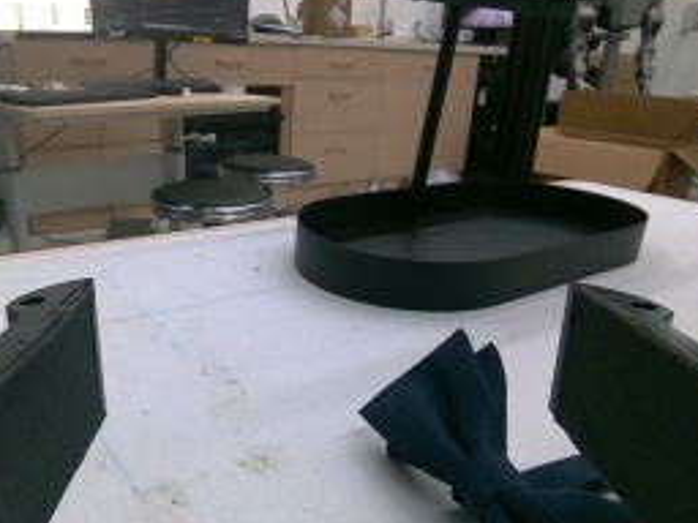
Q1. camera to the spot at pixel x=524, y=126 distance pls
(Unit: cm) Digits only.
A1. 162.6

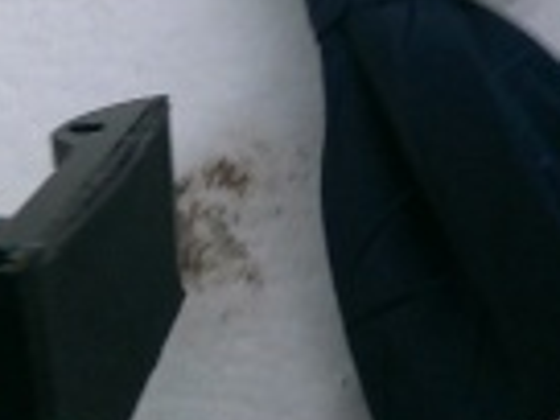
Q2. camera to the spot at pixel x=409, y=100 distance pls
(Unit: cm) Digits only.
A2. 10.3

